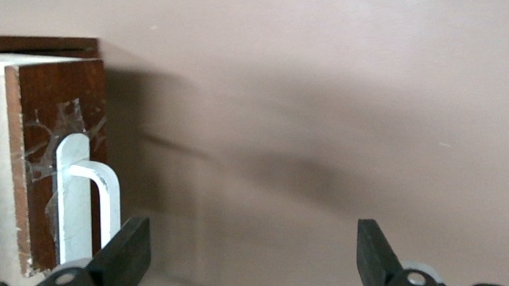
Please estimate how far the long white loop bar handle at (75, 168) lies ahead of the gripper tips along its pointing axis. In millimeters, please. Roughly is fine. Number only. 112
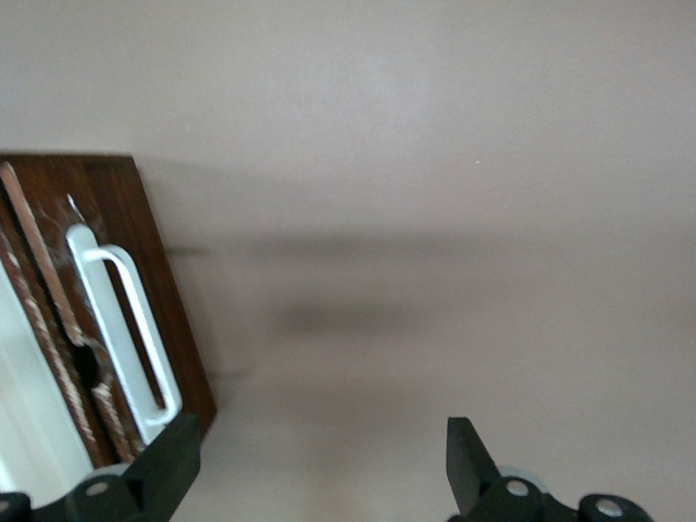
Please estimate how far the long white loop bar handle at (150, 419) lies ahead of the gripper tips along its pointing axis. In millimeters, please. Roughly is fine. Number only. 226
